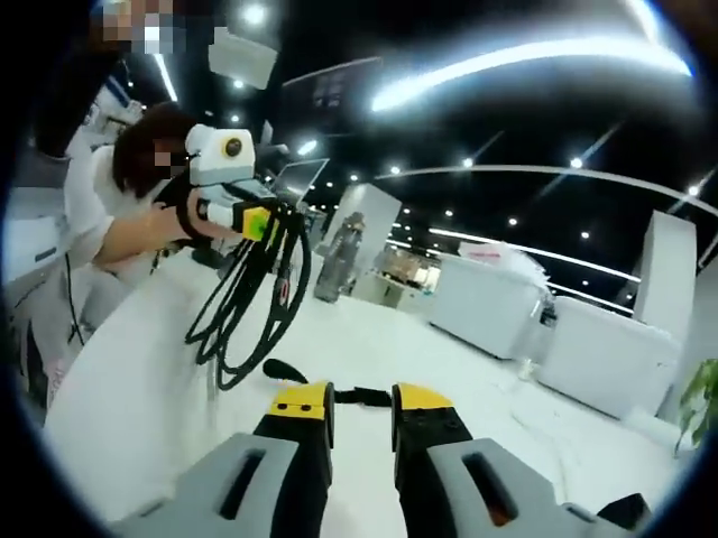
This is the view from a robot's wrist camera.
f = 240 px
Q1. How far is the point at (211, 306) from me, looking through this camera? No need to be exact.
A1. Approximately 27 centimetres.

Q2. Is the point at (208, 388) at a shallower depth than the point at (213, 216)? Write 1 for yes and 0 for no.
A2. 1

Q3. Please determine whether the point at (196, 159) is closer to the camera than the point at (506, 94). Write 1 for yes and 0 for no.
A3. 1

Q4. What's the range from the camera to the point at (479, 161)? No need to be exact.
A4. It's 302 centimetres away.

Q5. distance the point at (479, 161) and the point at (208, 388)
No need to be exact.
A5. Close to 379 centimetres.

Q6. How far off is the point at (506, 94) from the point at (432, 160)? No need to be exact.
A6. About 197 centimetres.

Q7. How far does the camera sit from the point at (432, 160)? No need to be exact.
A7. The camera is 359 centimetres from the point at (432, 160).

